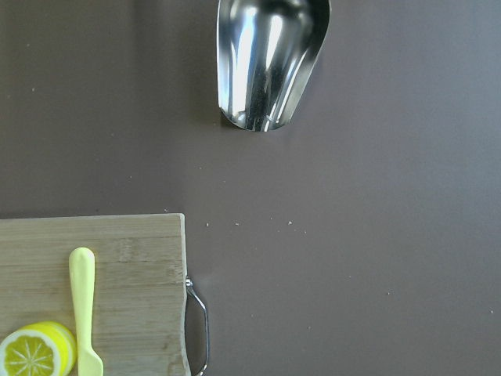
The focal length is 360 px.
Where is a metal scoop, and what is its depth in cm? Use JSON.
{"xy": [270, 58], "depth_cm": 33.1}
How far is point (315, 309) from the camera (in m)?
0.362
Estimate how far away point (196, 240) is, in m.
0.356
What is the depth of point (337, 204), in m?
0.359
